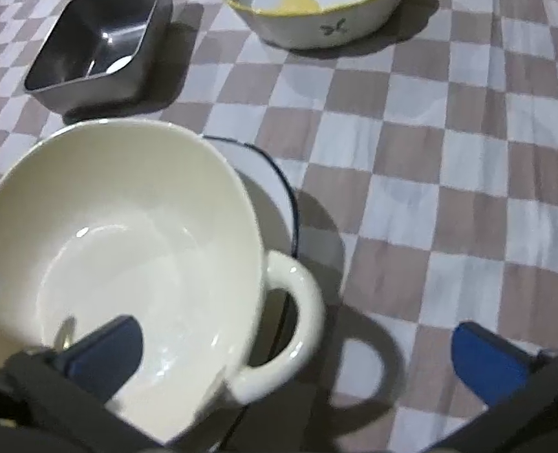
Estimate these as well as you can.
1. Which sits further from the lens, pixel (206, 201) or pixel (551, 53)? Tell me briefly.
Out of pixel (551, 53) and pixel (206, 201), the one further from the camera is pixel (551, 53).
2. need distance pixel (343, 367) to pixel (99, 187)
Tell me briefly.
The distance from pixel (343, 367) to pixel (99, 187) is 6 inches.
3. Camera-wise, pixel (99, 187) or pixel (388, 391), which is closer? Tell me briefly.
Of pixel (99, 187) and pixel (388, 391), nearest the camera position is pixel (388, 391).
